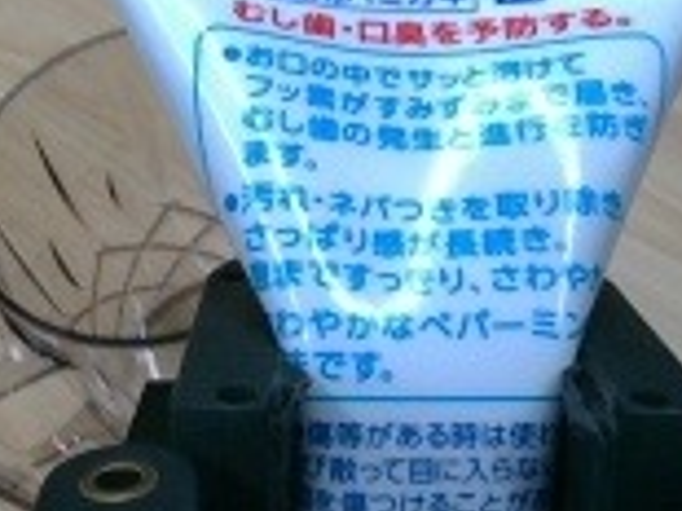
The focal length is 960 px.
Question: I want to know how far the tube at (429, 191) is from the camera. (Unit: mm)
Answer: around 85 mm

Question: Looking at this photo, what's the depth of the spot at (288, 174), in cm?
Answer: around 8.6 cm

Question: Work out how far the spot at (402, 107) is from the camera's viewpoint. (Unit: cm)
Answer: around 8.6 cm

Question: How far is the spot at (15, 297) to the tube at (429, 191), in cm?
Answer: around 12.4 cm

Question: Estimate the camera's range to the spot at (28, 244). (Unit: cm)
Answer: around 19.8 cm

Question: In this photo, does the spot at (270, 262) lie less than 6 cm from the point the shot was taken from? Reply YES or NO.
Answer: NO

